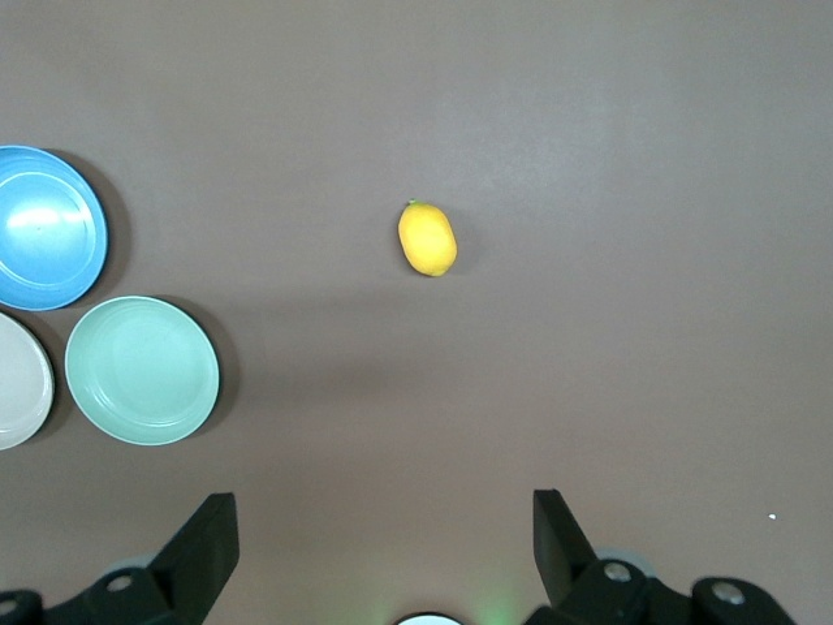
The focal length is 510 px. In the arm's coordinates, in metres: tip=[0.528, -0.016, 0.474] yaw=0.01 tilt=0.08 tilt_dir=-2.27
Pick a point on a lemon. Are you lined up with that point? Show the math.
Lemon: at (426, 235)
Spot straight below the gripper: (427, 296)
Gap right in the picture ≈ 0.001 m
Gap up in the picture ≈ 0.075 m
Picture right, in the arm's axes = (cos(yaw), sin(yaw)) = (cos(0.01), sin(0.01)) = (1.000, 0.010)
Picture up, in the arm's axes = (-sin(yaw), cos(yaw)) = (-0.010, 1.000)
Move = gap right * picture right + gap up * picture up = 0.001 * (1.000, 0.010) + 0.075 * (-0.010, 1.000) = (0.000, 0.075) m
Goal = tip + move = (0.528, -0.016) + (0.000, 0.075) = (0.528, 0.059) m
Length of the move = sqrt(0.000^2 + 0.075^2) = 0.075 m
Lined up (within 0.02 m)? 0.075 >= 0.02, so no
